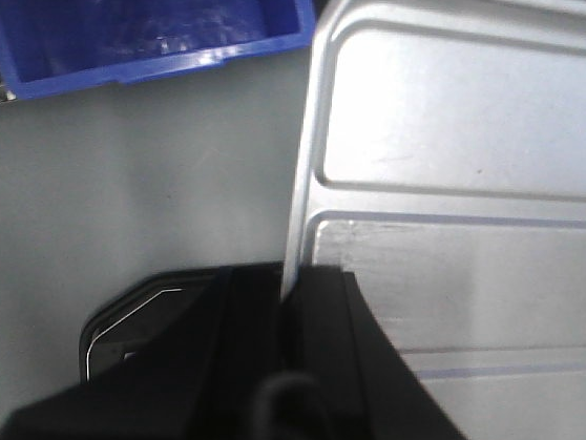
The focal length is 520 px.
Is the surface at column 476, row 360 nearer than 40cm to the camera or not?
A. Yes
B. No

A

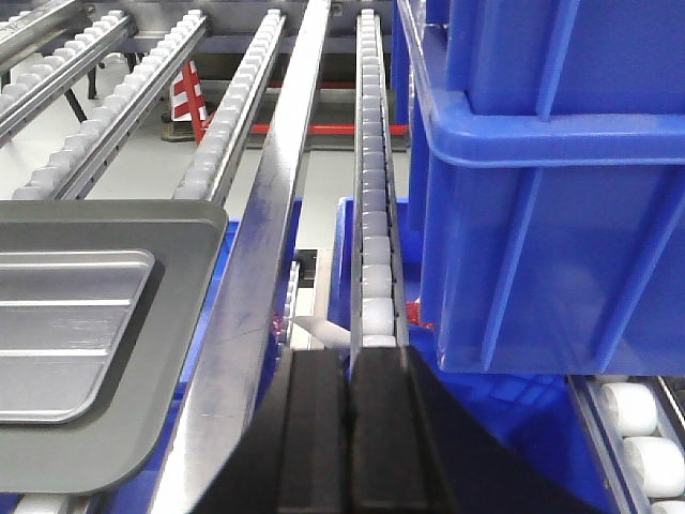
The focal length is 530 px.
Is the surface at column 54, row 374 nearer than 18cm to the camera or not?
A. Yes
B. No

B

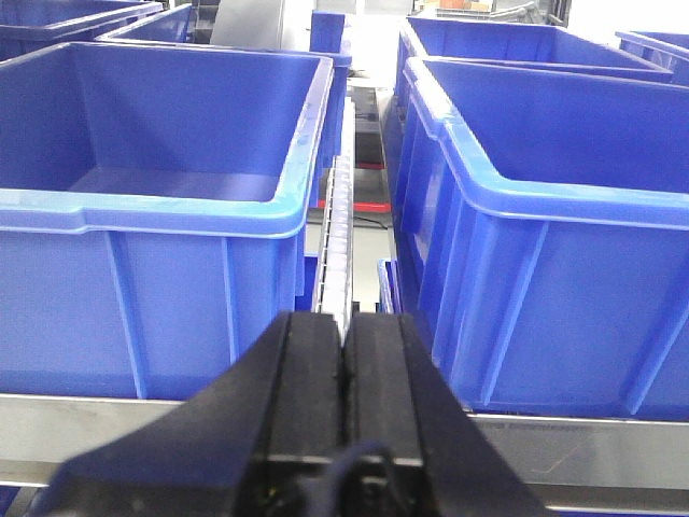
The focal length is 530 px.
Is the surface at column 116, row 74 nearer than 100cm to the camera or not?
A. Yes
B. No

A

